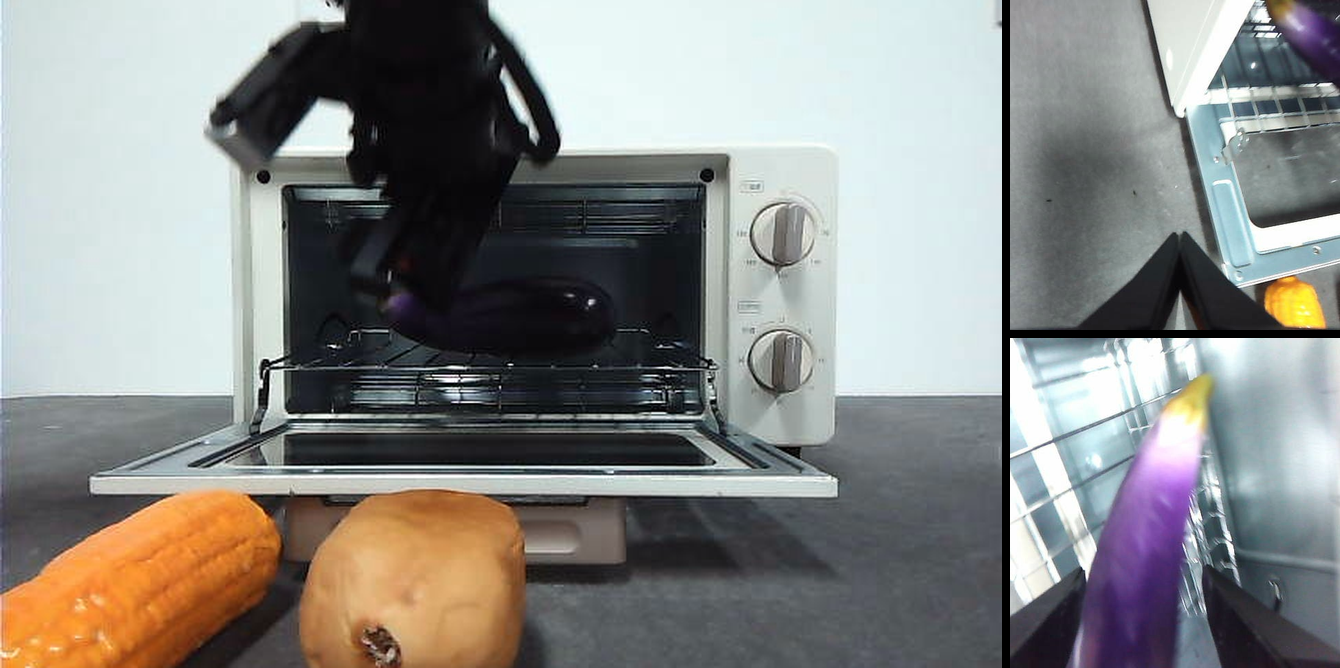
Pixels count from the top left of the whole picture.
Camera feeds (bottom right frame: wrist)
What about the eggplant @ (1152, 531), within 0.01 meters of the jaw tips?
No
